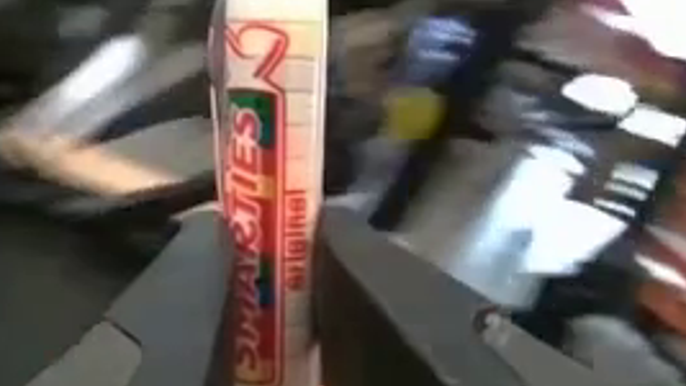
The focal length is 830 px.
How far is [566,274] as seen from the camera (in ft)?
2.85

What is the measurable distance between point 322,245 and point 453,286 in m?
0.02

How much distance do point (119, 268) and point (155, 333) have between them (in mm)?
616

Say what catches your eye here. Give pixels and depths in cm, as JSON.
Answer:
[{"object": "candy roll", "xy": [265, 160], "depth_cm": 9.7}]

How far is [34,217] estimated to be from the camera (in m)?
0.65

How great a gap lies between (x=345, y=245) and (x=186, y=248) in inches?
0.69

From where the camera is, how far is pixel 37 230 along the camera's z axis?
25.05 inches

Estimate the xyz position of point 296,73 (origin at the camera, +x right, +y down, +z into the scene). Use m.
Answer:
(-0.006, -0.014, 0.095)

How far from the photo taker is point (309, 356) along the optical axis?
10.6cm

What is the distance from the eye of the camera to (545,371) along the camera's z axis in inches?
2.77

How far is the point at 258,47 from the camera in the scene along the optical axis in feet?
0.31

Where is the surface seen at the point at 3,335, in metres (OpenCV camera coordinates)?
(-0.217, 0.092, 0.514)

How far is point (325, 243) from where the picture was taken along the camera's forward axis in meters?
0.10

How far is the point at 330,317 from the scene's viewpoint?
0.307 ft
